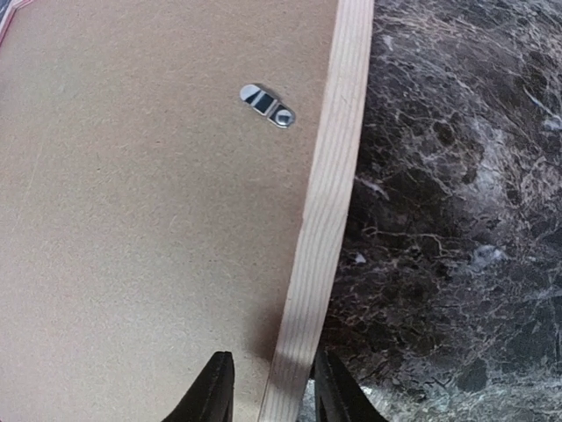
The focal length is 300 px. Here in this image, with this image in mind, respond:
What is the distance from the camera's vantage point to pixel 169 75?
122 millimetres

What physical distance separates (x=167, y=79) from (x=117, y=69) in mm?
34

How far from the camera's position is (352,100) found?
0.343ft

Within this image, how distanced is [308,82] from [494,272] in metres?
0.110

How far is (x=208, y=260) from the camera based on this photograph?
0.114 m

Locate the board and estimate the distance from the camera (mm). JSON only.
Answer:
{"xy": [149, 220], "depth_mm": 118}

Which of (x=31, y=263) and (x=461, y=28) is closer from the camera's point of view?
(x=461, y=28)

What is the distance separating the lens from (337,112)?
104mm

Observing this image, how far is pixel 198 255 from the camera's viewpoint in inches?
4.52

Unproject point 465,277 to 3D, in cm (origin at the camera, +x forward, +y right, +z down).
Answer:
(10.2, 7.8, 2.7)

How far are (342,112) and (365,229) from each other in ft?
0.148

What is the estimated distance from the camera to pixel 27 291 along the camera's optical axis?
0.416ft

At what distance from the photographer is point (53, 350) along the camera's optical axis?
12.3 centimetres

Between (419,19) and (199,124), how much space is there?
0.112 m

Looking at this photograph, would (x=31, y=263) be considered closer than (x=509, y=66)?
No

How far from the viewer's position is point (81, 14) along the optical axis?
0.137 meters

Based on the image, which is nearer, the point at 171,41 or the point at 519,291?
the point at 519,291

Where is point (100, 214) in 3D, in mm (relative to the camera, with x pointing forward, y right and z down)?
(122, -79, 2)
